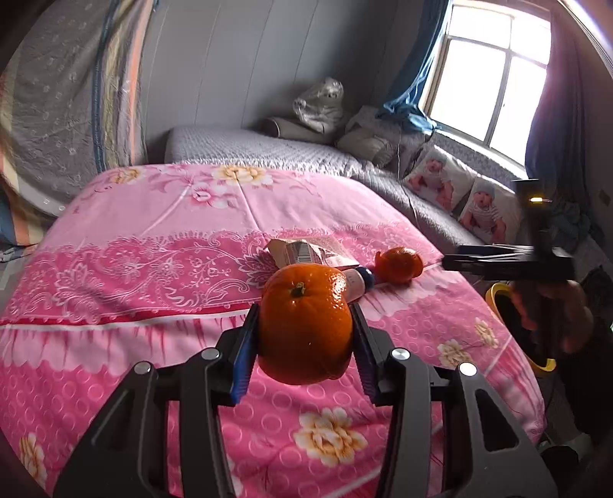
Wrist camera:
- camera range to the point at (333, 258): 27.6 cm.
- the point at (388, 125) distance to camera: 165.2 cm.
- pixel of the pink bedspread: (153, 268)
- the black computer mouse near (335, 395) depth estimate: Not in this picture.
